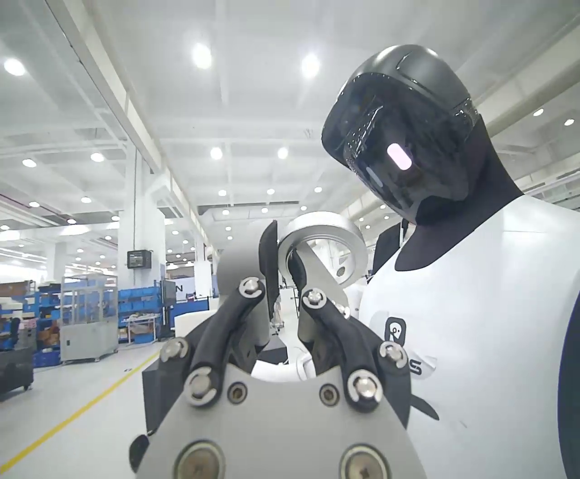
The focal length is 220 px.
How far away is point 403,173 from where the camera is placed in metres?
0.281

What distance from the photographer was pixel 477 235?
22.1cm

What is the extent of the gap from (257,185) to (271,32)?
4164mm

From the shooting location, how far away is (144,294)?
5.608 meters

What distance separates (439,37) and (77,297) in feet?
29.739

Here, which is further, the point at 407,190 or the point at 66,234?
the point at 66,234

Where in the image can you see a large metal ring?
(344, 236)

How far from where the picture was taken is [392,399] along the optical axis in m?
0.063

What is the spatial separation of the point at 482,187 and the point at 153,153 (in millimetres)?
6199

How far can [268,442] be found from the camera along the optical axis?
5.1 cm

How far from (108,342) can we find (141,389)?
2.849 metres

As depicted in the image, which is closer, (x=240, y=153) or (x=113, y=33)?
(x=113, y=33)

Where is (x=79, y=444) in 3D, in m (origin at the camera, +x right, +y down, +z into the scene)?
(-1.864, 1.853, 1.729)

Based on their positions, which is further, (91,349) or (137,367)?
(91,349)

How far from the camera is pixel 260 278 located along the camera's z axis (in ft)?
0.318

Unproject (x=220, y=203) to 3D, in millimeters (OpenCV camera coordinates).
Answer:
(-2249, -1416, 7847)

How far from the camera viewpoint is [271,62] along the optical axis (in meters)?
3.804

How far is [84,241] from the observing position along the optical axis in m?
6.549
